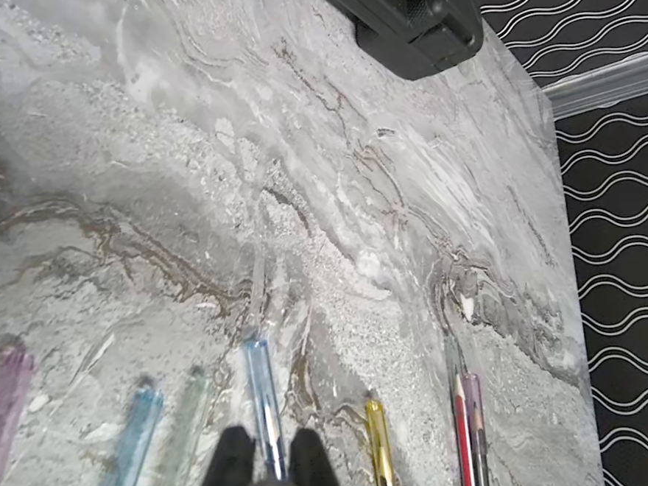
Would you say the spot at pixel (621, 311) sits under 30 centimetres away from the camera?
no
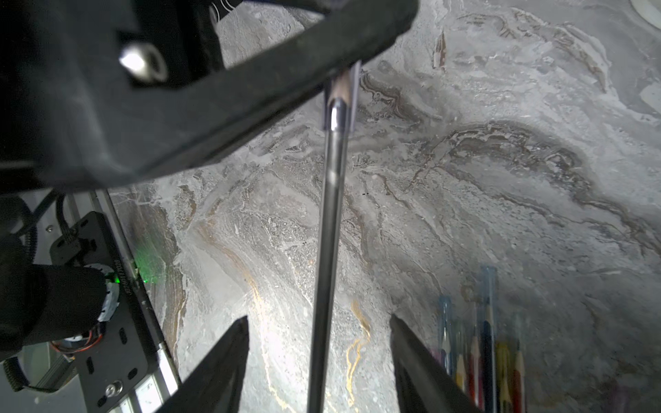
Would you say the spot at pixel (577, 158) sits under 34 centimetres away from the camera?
yes
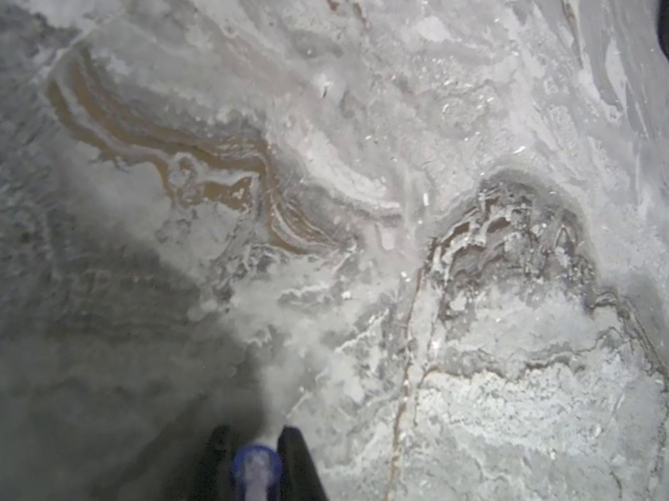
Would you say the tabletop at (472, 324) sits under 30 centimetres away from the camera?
yes
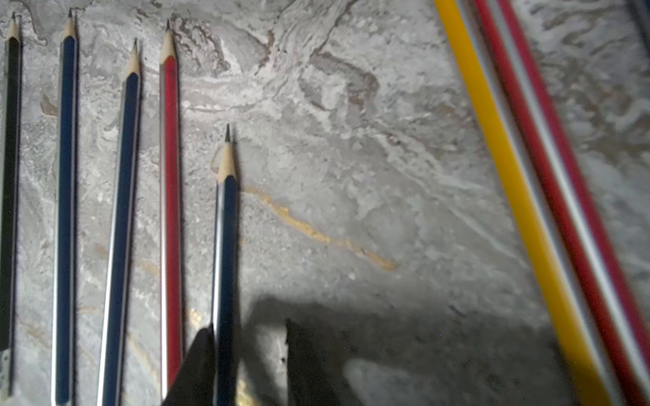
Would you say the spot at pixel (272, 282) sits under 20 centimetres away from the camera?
yes
